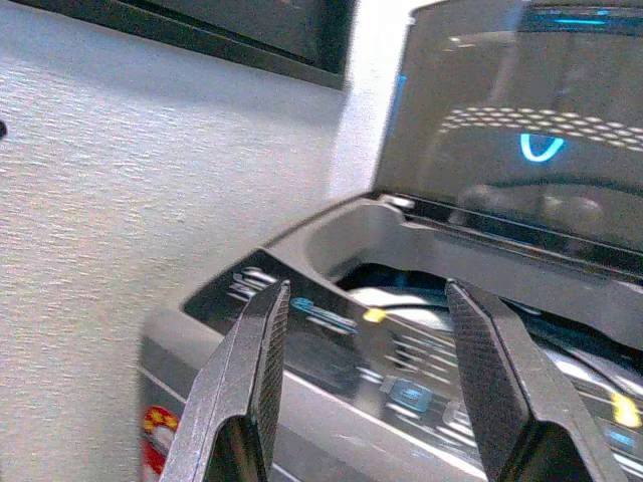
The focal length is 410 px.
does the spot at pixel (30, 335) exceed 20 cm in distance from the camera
yes
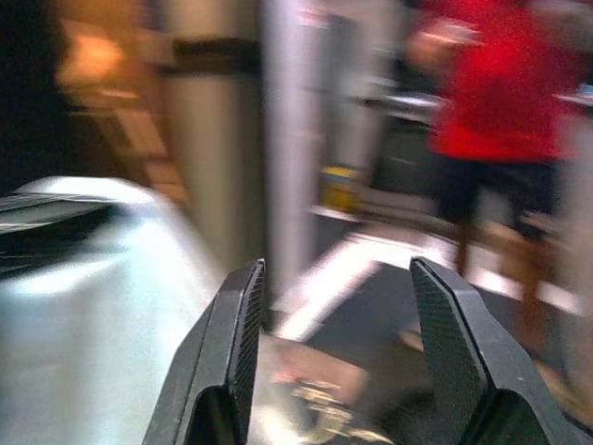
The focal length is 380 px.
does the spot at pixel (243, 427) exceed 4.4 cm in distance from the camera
yes
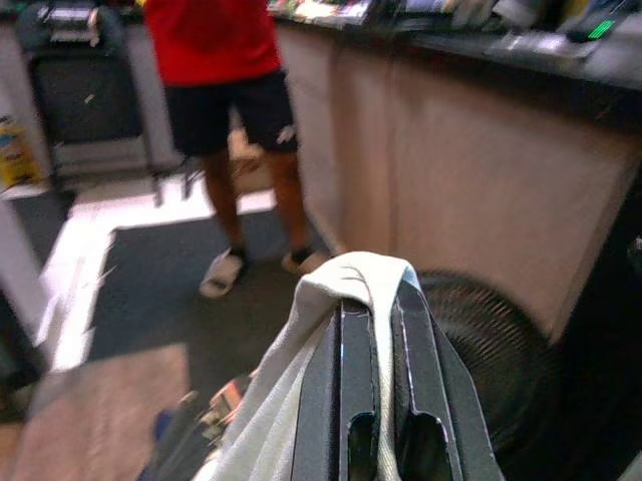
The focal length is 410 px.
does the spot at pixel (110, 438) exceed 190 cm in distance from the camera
no
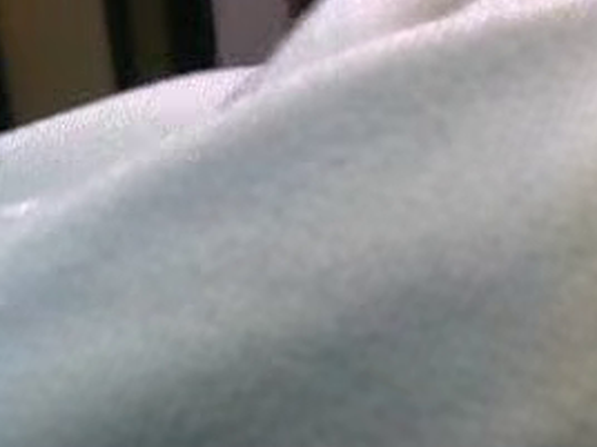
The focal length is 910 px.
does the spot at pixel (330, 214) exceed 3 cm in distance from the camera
yes
